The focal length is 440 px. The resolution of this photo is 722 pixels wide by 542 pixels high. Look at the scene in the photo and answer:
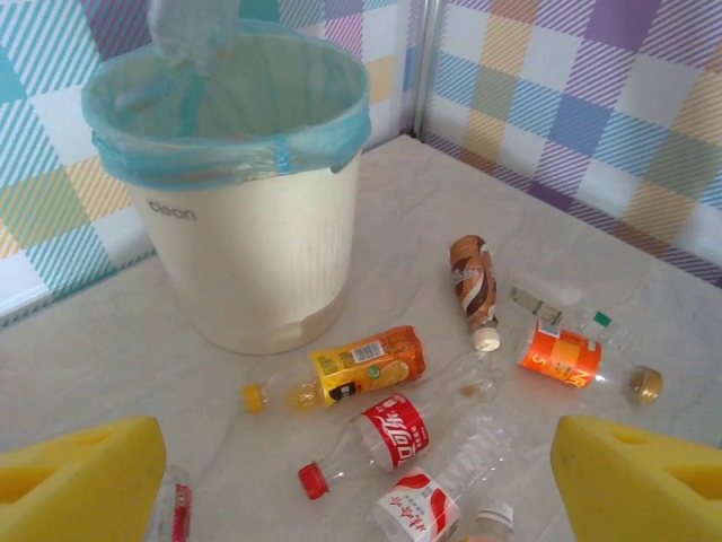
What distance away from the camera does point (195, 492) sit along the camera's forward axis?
0.436 m

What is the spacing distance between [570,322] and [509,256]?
0.540 ft

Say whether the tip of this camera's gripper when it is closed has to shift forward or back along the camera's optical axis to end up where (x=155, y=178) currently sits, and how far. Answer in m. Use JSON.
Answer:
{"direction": "forward", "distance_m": 0.256}

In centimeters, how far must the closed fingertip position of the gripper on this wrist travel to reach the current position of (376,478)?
39.9

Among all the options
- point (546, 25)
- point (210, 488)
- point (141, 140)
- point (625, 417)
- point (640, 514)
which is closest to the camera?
point (640, 514)

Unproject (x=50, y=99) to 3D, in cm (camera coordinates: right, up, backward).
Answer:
(-35.0, 19.8, -50.3)

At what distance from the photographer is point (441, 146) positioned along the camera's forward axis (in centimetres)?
100.6

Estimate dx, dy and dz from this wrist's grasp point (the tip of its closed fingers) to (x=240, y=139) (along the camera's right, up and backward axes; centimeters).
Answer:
(-8.7, 13.6, -24.4)

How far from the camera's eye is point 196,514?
421mm

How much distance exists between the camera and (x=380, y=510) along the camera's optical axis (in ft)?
1.248

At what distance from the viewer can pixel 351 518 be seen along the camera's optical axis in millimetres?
423

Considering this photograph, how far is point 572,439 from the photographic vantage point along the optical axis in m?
0.086

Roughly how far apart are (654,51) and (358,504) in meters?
0.731

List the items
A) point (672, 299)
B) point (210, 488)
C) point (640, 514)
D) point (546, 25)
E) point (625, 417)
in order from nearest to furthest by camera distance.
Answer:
1. point (640, 514)
2. point (210, 488)
3. point (625, 417)
4. point (672, 299)
5. point (546, 25)

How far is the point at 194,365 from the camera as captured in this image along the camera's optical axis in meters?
0.540

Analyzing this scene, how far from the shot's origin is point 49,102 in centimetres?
50.4

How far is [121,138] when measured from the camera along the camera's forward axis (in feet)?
1.098

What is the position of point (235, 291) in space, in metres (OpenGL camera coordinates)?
(-0.123, -0.020, -0.458)

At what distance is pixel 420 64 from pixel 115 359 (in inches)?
30.56

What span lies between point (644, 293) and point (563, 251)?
0.421 feet

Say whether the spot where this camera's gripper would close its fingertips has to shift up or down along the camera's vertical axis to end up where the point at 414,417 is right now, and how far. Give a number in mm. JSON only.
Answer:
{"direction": "down", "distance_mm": 107}

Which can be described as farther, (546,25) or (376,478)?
(546,25)

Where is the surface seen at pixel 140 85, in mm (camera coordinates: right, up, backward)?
(-228, 199, -467)

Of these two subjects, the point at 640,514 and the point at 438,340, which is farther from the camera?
the point at 438,340

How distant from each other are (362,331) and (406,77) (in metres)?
0.600

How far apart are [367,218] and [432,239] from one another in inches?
4.63

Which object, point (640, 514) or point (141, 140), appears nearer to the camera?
point (640, 514)
